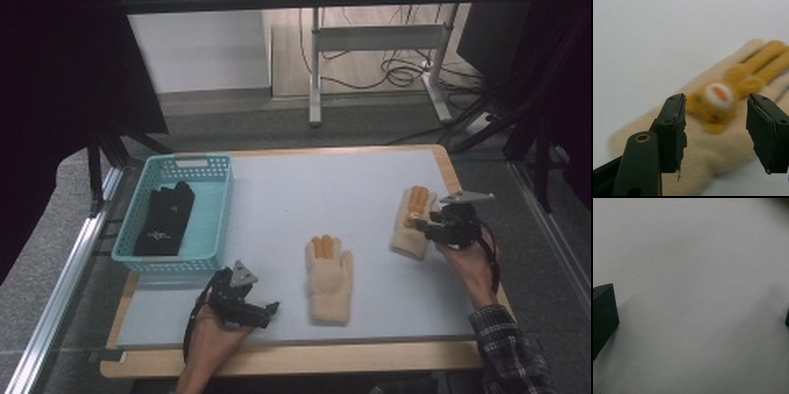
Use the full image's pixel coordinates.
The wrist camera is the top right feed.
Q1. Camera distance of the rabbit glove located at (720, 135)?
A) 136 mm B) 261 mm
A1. A)

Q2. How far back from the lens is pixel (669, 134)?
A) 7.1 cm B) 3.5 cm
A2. A)

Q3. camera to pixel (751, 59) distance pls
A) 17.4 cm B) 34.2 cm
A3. A)

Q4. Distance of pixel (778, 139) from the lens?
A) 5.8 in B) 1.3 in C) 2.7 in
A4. C)

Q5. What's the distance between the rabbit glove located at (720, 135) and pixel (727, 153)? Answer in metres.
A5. 0.015 m

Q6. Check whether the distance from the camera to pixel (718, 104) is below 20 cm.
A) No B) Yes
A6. B)

